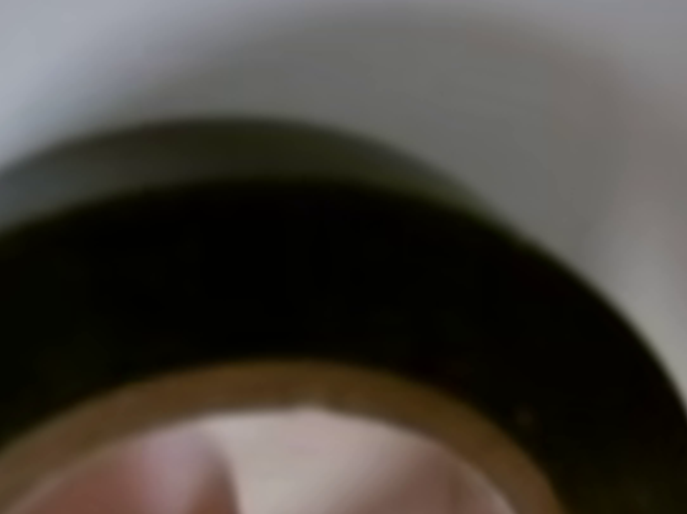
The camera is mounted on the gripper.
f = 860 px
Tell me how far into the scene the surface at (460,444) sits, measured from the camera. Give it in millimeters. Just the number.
48
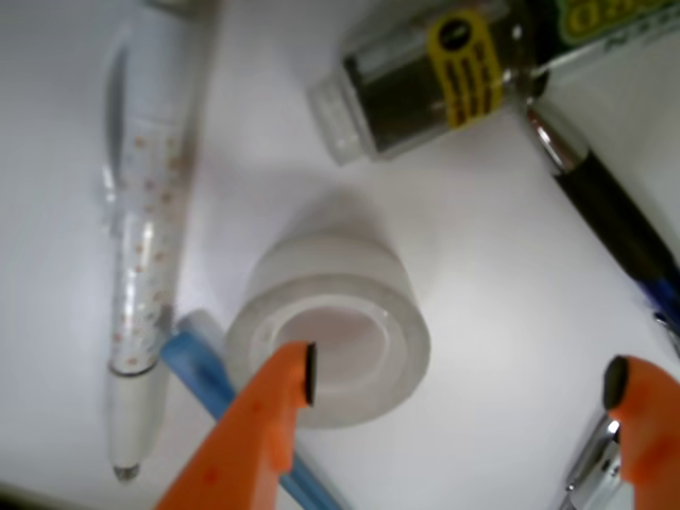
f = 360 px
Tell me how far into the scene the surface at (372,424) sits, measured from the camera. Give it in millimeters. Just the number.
119
